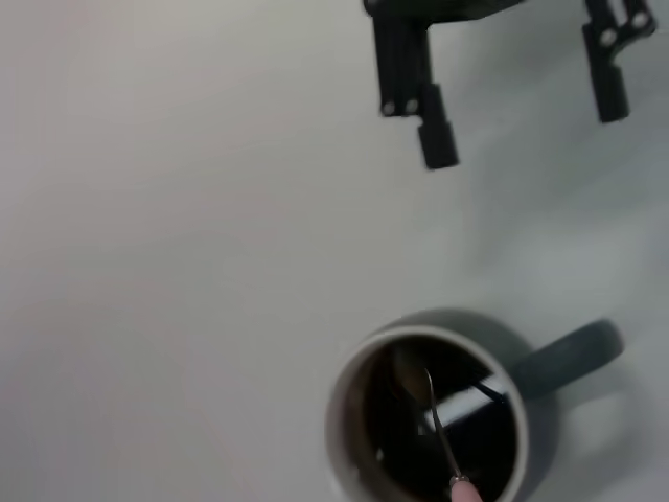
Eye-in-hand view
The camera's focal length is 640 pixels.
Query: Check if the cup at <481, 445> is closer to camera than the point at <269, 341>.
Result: Yes
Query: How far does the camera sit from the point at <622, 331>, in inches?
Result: ~11.5 inches
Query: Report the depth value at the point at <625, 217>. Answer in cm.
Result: ~29.6 centimeters
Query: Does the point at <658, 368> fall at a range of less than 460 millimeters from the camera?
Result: Yes
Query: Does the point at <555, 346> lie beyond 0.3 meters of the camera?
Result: No
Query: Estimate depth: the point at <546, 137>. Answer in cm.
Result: ~31.4 centimeters
